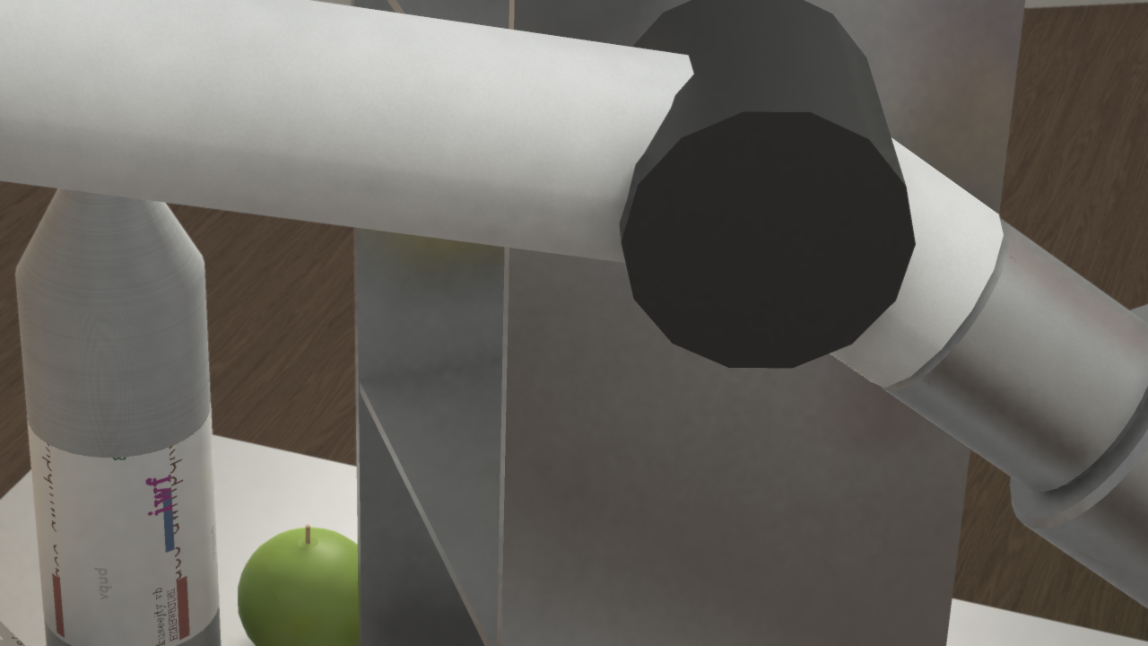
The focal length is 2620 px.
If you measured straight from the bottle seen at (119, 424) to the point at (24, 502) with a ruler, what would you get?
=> 0.28 meters.
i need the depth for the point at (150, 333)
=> 1.21 meters.
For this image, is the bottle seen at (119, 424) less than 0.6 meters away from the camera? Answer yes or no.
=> No.
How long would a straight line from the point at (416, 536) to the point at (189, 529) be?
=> 0.12 meters.
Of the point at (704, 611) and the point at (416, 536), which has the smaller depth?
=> The point at (704, 611).
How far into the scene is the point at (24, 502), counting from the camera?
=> 1.48 meters.
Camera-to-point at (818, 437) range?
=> 0.99 meters.
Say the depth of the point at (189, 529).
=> 1.28 meters.
